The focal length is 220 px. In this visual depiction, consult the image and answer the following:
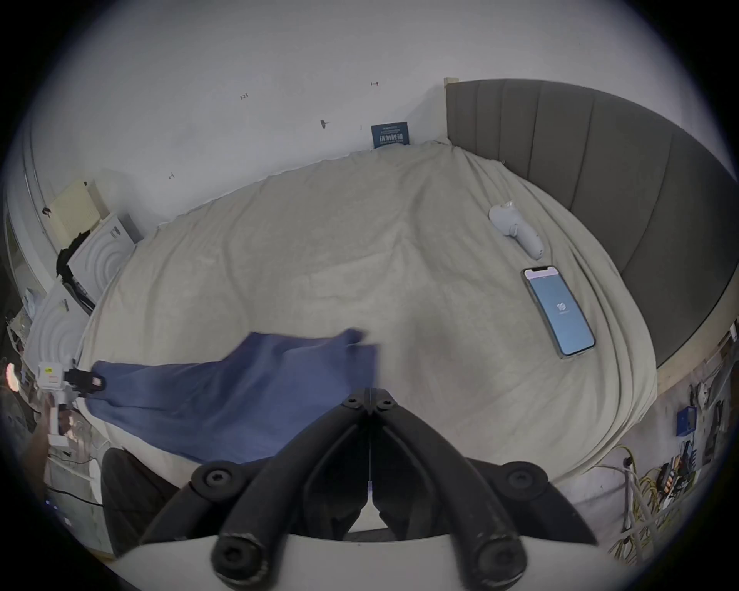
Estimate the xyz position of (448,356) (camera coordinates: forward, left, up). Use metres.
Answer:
(0.224, -0.086, -0.066)

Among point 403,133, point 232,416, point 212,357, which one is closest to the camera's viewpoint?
point 232,416

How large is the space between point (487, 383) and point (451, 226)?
0.879 ft

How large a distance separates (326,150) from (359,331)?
1025mm

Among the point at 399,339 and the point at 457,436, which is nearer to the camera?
the point at 457,436

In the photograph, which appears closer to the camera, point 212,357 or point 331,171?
point 212,357

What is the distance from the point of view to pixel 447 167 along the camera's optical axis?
1.756 ft

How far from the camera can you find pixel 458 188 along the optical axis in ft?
1.44

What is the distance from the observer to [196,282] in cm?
39.8

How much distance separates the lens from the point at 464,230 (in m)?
0.34

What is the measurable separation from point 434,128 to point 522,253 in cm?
94.9

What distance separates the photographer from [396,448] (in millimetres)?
68

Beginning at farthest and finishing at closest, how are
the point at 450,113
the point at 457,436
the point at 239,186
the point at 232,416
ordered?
the point at 239,186, the point at 450,113, the point at 232,416, the point at 457,436

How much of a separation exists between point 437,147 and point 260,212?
70.1 cm

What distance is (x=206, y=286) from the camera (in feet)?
1.25

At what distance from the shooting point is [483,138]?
517 mm

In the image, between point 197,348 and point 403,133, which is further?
point 403,133

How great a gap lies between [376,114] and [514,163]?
28.59 inches

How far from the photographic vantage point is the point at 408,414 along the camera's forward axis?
0.08 meters

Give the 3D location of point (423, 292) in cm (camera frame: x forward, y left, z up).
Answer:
(28.3, -7.1, 0.4)

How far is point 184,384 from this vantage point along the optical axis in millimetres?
233

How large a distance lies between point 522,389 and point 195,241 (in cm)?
86.6

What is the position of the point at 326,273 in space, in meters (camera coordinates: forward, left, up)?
(0.339, 0.067, 0.035)
